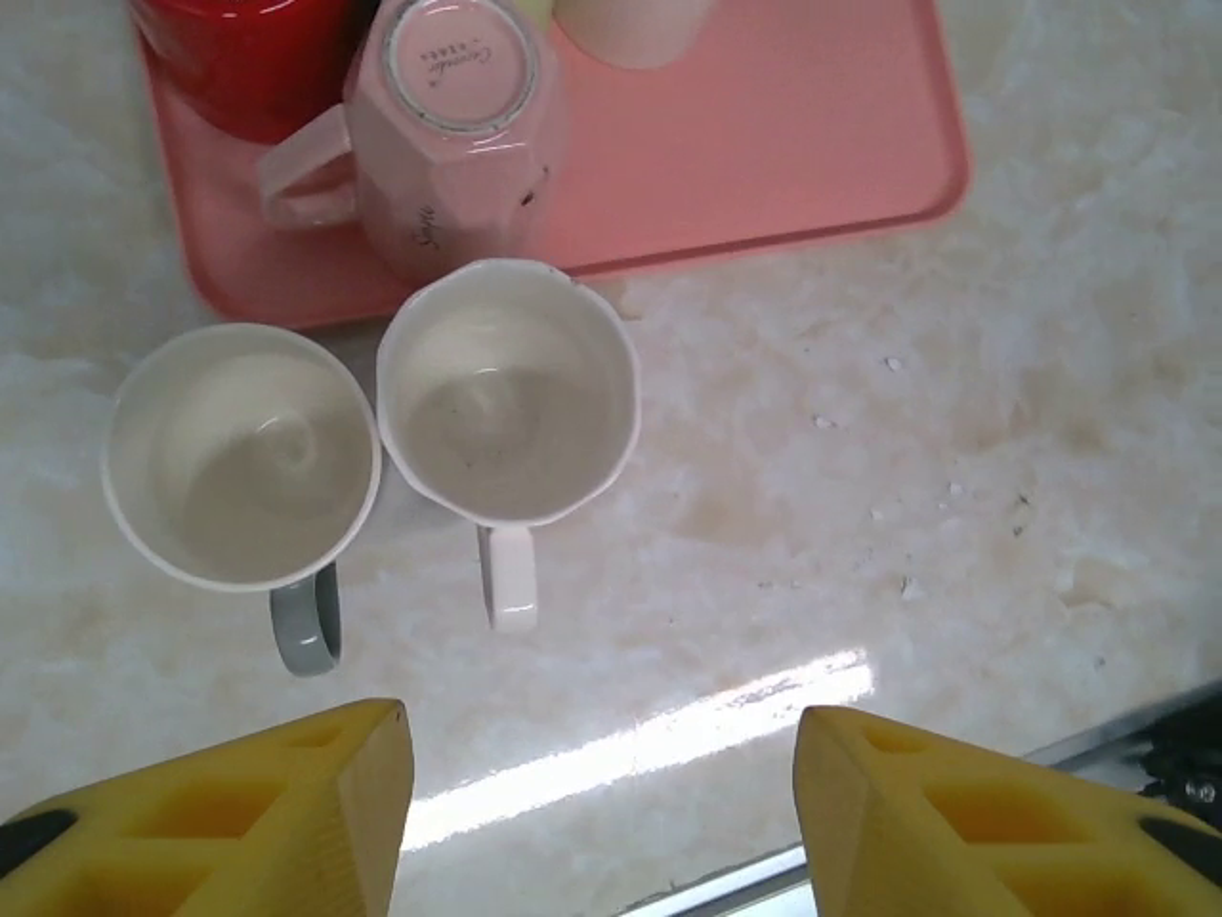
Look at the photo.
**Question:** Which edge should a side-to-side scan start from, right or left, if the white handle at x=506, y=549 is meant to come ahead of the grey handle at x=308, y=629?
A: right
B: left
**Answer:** A

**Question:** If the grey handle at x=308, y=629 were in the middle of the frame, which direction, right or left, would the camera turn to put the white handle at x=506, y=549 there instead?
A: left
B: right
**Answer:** B

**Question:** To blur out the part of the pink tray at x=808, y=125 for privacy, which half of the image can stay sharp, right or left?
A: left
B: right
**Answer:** A

